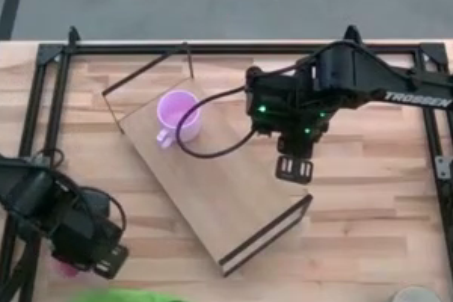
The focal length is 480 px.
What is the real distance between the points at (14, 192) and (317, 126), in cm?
42.9
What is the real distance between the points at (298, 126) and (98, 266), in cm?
37.4
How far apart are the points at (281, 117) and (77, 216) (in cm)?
32.7
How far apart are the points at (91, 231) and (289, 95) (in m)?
0.323
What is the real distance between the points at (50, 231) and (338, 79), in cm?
43.6
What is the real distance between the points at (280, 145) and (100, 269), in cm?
34.0
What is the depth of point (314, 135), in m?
0.754
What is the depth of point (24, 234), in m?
0.791
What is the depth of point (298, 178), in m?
0.732
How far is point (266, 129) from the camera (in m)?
0.718
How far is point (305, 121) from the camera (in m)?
0.705
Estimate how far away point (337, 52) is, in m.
0.616
